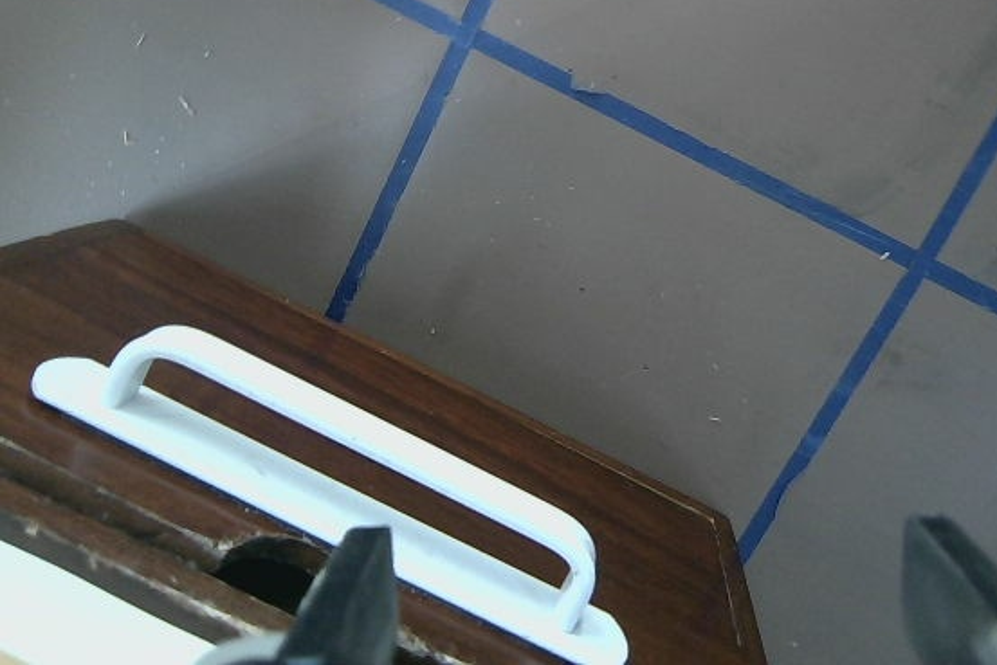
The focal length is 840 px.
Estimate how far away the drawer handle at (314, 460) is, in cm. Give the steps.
Actual size ≈ 16.4 cm
Opposite edges: (114, 362), (589, 596)
Size in pixels = √((589 - 114)² + (596 - 362)²) = 530 px
Distance from the camera = focal length · actual size / size in pixels = 840 · 16.4 / 530 = 26.0 cm
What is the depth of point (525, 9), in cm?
38.9
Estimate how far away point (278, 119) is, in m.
0.405
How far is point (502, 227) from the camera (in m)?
0.408
